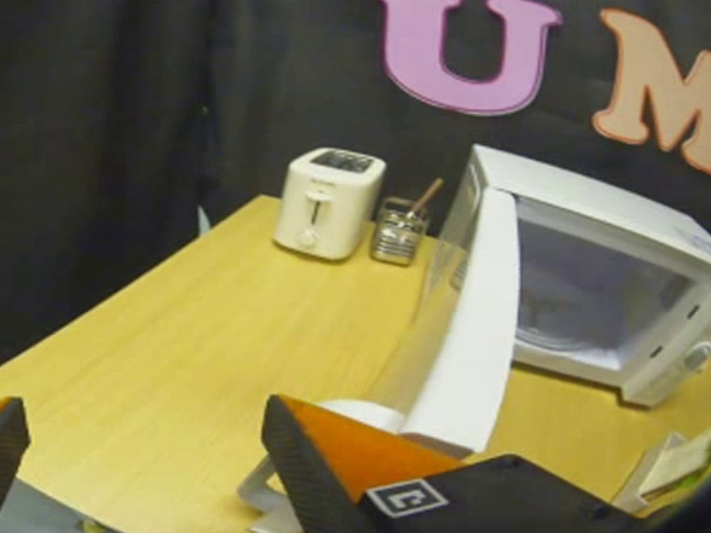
Determine the additional camera distance of the small utensil holder @ (402,230) over the white toaster @ (328,204).
A. 199 mm
B. 108 mm
C. 59 mm
Answer: B. 108 mm
From this vantage point, how far off is point (304,150)?
A. 841 mm
B. 413 mm
C. 1714 mm
D. 3495 mm
Answer: A. 841 mm
How far into the scene is the table @ (150,362), counting from the camera?
A. 595 mm
B. 394 mm
Answer: B. 394 mm
what is distance of point (502,184) to the camera
A. 441 mm
B. 1520 mm
C. 819 mm
D. 238 mm
Answer: A. 441 mm
How far does point (234,349) lie from the point of view of this shot?
A. 720 mm
B. 453 mm
C. 285 mm
D. 1144 mm
Answer: B. 453 mm
Point (526,128) or point (201,257), farther from camera?
A. point (526,128)
B. point (201,257)
Answer: A. point (526,128)
Is point (156,187) out past 500 mm from the camera?
A. Yes
B. No
Answer: A. Yes
For this image, determine the depth of point (238,332).
A. 56 mm
B. 235 mm
C. 115 mm
D. 481 mm
Answer: D. 481 mm
